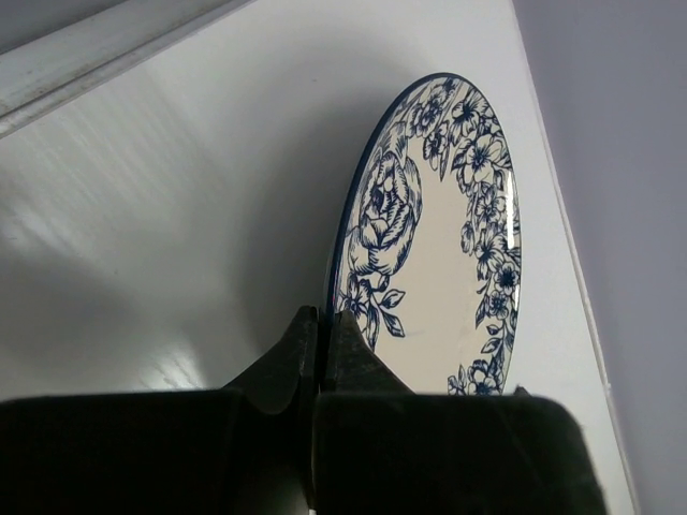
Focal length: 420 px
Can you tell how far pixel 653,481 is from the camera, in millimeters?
680 mm
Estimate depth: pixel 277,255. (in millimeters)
175 mm
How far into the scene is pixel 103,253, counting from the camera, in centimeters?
13.1 cm
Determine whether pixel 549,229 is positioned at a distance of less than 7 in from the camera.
no
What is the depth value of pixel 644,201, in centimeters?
38.7 cm
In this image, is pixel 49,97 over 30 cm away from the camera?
no
